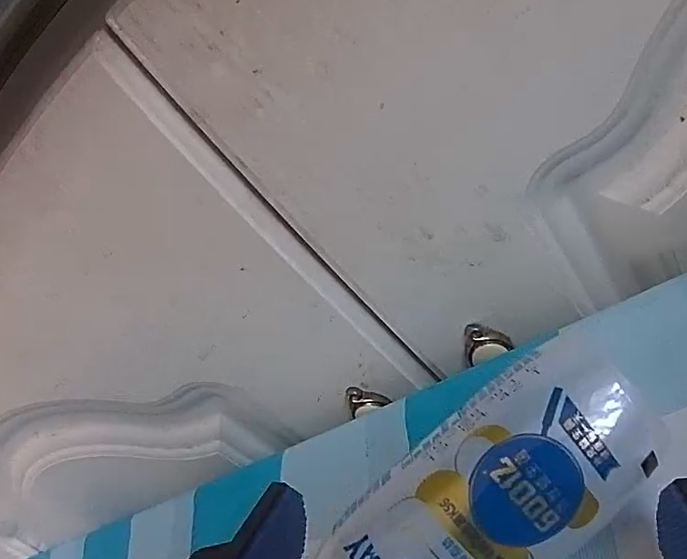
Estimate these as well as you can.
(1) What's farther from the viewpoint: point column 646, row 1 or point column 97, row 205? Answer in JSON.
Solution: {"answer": "point column 97, row 205"}
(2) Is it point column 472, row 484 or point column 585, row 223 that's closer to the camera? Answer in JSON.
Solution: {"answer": "point column 472, row 484"}
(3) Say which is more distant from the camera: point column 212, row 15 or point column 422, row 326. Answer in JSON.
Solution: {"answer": "point column 422, row 326"}
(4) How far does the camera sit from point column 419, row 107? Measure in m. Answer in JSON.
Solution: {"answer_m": 0.145}
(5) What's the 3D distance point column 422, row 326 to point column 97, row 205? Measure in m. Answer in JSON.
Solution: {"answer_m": 0.116}
